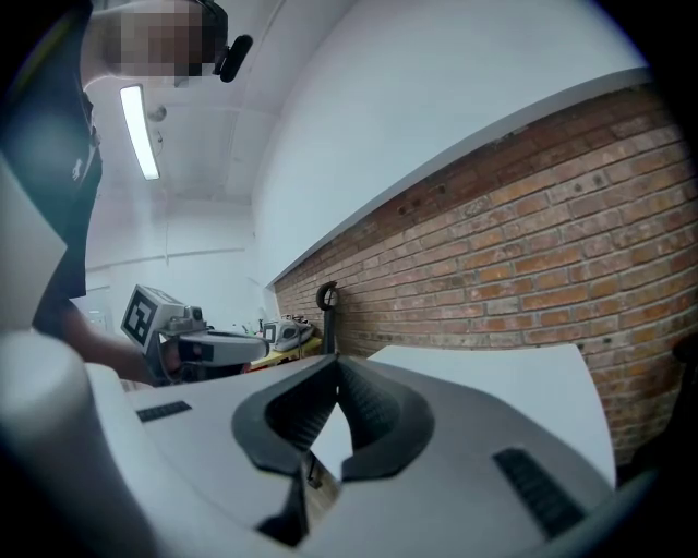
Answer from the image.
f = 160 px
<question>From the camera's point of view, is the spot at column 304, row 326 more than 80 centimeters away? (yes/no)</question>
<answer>yes</answer>
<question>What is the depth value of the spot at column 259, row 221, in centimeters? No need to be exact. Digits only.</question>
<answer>221</answer>
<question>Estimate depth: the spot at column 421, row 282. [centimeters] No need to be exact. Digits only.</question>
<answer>66</answer>
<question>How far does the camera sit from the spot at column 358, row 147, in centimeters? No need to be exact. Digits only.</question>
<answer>64</answer>
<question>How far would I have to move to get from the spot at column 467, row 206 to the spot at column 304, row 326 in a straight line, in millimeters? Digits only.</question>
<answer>1299</answer>
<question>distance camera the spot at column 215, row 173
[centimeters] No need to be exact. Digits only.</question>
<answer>178</answer>
